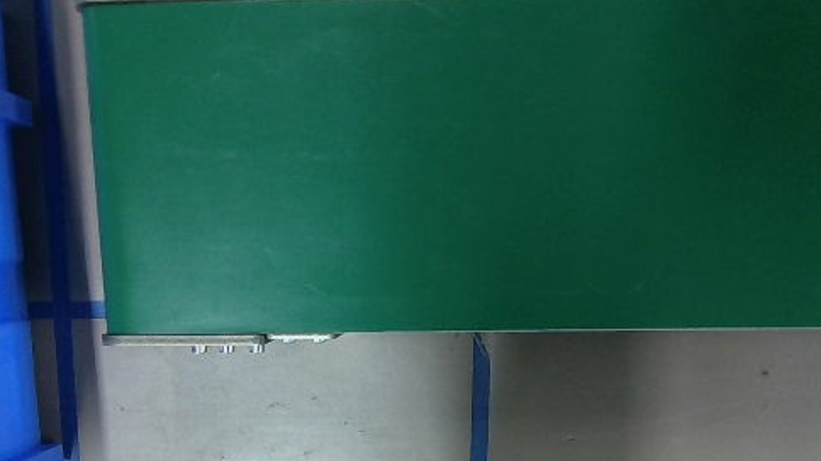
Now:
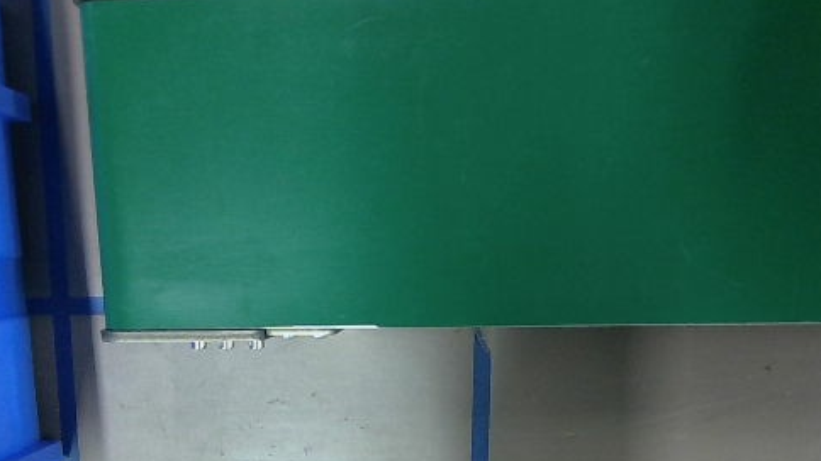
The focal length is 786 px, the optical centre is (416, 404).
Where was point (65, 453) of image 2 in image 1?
[66, 456]
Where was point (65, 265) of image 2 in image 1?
[66, 269]
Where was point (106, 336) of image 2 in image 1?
[107, 340]
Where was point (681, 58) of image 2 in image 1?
[679, 65]
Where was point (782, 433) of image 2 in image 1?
[780, 437]
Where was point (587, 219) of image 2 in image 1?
[586, 224]
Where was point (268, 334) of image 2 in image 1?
[269, 338]
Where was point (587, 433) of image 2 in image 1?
[586, 436]
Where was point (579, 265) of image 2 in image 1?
[578, 270]
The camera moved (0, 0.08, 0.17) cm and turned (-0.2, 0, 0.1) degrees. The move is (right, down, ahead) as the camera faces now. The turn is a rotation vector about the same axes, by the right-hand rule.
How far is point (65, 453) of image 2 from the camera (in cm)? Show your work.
In image 1: (66, 456)
Lens distortion: small
Without the rotation = (66, 456) rotated by (0.2, 0, -0.1) degrees = (66, 454)
Parallax in x = 66 − 65 = 1 px, too small to triangulate
Estimated depth ≈ 46.2 cm
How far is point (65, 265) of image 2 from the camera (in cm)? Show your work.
In image 1: (66, 269)
Lens distortion: small
Without the rotation = (66, 269) rotated by (0.2, 0, -0.1) degrees = (66, 267)
Parallax in y = 267 − 265 = 2 px, too small to triangulate
Estimated depth ≈ 44.3 cm
